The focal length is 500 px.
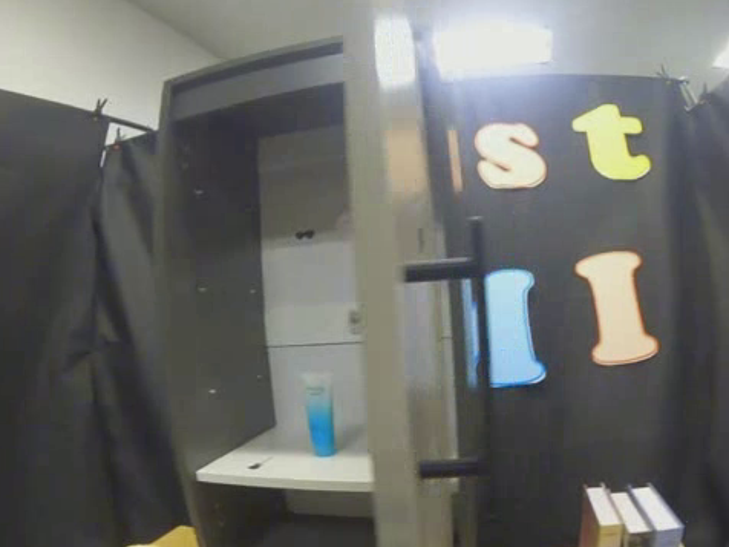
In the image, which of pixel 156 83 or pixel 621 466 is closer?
pixel 621 466

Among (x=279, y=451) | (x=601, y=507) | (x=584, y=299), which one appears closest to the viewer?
(x=601, y=507)

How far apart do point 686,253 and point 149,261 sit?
1326mm

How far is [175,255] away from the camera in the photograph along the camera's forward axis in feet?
2.144

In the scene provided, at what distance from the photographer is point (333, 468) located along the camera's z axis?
61.6cm

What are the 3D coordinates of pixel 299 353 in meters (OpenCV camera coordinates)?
(-0.116, 0.158, 0.871)

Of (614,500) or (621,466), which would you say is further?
(621,466)

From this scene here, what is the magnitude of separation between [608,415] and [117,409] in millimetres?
1206

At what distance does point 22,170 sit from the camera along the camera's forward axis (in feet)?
3.766

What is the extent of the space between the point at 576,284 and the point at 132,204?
47.49 inches

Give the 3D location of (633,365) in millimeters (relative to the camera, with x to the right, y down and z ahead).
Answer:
(537, 194, 886)

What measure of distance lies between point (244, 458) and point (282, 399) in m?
0.210

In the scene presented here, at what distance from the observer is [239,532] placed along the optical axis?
67.0cm

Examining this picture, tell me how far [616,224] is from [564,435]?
0.509m

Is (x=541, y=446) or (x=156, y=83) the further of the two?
(x=156, y=83)

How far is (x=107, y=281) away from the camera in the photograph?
4.237 ft

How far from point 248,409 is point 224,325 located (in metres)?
0.170

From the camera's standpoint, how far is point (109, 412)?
118.5cm

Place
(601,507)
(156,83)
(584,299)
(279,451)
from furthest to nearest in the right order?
(156,83), (584,299), (279,451), (601,507)

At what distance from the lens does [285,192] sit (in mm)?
920

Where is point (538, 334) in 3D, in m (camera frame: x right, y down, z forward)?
(0.340, 0.131, 0.936)

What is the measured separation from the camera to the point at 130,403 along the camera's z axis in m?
1.202

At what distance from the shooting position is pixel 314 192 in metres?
0.906
